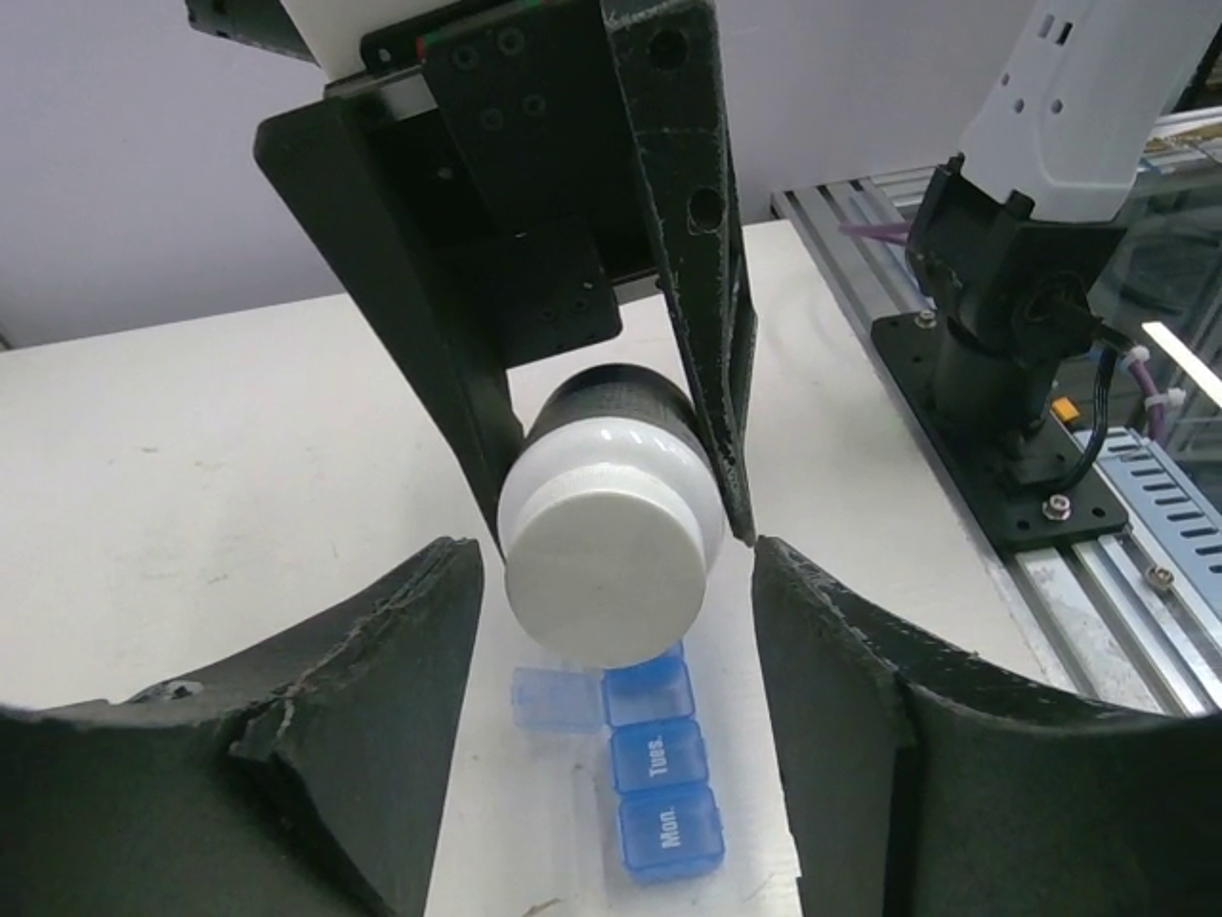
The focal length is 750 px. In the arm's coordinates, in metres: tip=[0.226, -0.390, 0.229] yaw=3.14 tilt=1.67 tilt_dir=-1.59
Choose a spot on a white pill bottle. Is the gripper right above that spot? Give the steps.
White pill bottle: at (608, 516)
Where the gripper would land: (612, 556)
Gap right in the image ≈ 0.002 m
Gap up in the image ≈ 0.000 m
Image right, in the arm's axes = (cos(yaw), sin(yaw)) = (cos(3.14), sin(3.14)) = (-1.000, 0.002)
Image up, in the arm's axes = (-sin(yaw), cos(yaw)) = (-0.002, -1.000)
Move = gap right · image right + gap up · image up = 0.002 · (-1.000, 0.002) + 0.000 · (-0.002, -1.000) = (-0.002, 0.000) m
Goal = tip + move = (0.226, -0.390) + (-0.002, 0.000) = (0.224, -0.390) m
Length of the move = √((-0.002)² + 0.000²) = 0.002 m
Lined up (within 0.02 m)? 0.002 < 0.02, so yes
